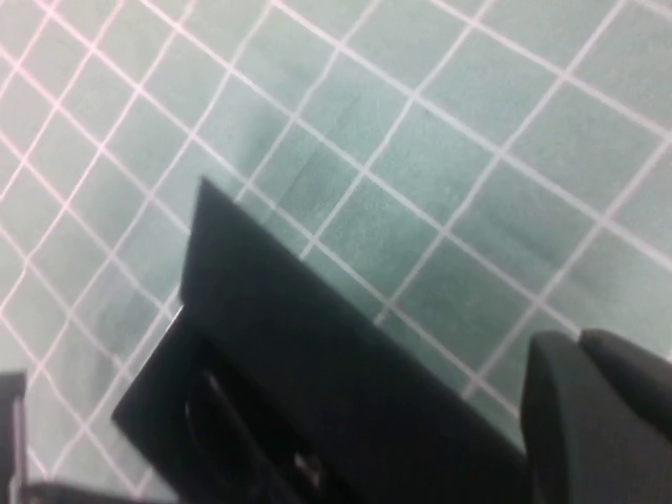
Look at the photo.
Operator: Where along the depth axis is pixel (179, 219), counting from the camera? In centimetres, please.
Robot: It's 33.5 centimetres away.
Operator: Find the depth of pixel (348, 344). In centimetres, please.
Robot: Pixel (348, 344) sits about 22.5 centimetres away.
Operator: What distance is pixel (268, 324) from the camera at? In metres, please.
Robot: It's 0.243 metres away.
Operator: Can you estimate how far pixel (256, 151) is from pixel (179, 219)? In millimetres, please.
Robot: Best guess: 56 millimetres.
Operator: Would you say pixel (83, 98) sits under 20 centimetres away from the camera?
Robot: no
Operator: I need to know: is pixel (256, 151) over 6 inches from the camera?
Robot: yes
